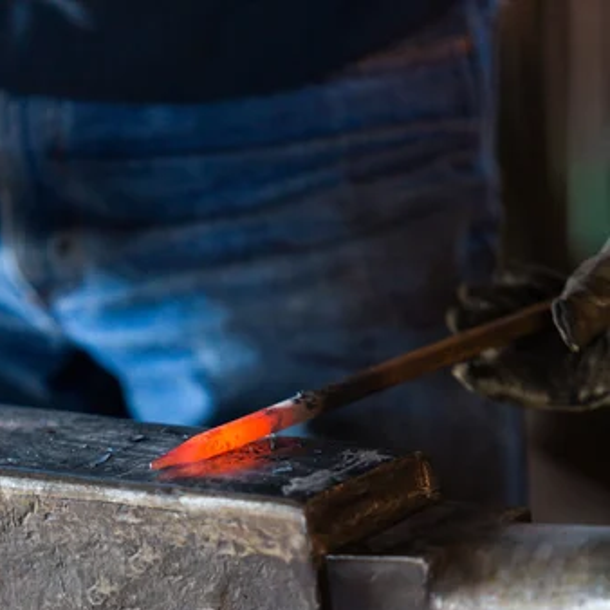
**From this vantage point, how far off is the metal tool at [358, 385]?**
Around 1.75 meters.

